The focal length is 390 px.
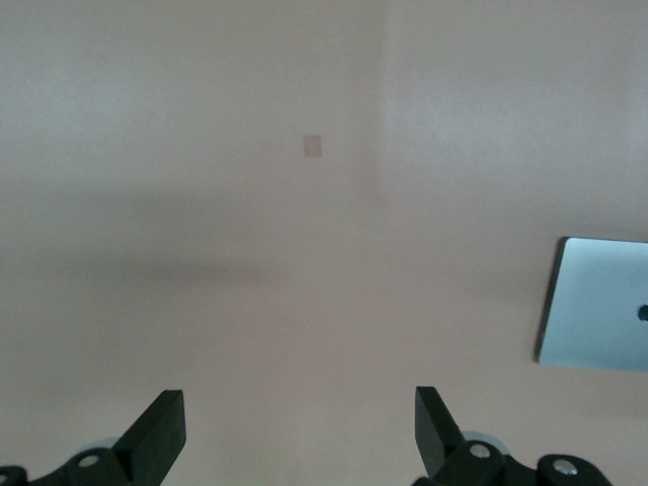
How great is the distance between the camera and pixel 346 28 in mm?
507

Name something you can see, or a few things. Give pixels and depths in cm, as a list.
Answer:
- closed laptop [597,305]: 60.2 cm

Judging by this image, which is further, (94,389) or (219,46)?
(94,389)

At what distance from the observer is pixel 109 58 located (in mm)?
506

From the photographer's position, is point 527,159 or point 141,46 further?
point 527,159

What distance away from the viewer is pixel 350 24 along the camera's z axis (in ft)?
1.660

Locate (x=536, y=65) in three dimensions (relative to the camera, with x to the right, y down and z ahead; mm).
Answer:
(282, -246, 524)

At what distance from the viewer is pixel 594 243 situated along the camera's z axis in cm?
57.9

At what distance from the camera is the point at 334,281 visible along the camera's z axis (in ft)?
1.922

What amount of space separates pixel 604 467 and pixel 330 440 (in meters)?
0.483

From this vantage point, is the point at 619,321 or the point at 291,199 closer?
the point at 291,199

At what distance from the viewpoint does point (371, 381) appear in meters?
0.626

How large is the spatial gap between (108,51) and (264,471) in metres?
0.675

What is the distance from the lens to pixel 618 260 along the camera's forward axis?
586mm

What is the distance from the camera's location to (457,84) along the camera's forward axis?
52.7 centimetres

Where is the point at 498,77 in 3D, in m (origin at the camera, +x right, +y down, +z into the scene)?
(0.232, -0.230, 0.526)

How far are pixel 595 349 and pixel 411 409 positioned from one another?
308 millimetres

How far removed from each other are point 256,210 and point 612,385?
2.104 ft
